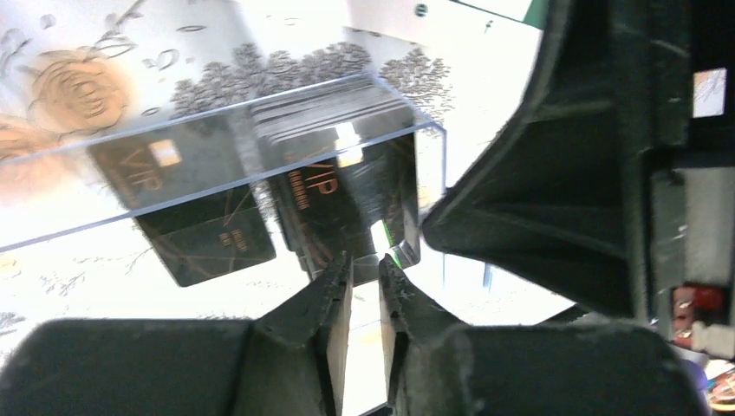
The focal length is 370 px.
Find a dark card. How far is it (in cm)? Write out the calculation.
Location: (207, 233)
Opposite edges: (157, 253), (263, 220)
Size in pixels = sqrt((263 - 157)**2 + (253 - 220)**2) = 111 px
True size ~ 5.3 cm
Distance = focal length * true size / size in pixels = 370 * 5.3 / 111 = 17.7 cm
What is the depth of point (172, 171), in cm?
16.2
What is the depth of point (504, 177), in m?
0.111
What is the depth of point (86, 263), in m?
0.176
